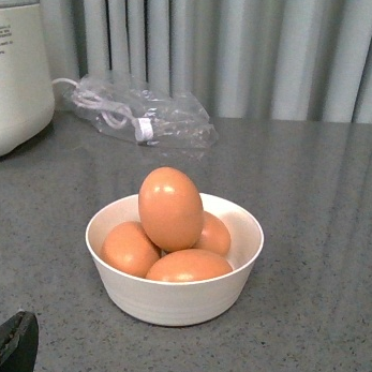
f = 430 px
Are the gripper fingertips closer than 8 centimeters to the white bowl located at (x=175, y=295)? no
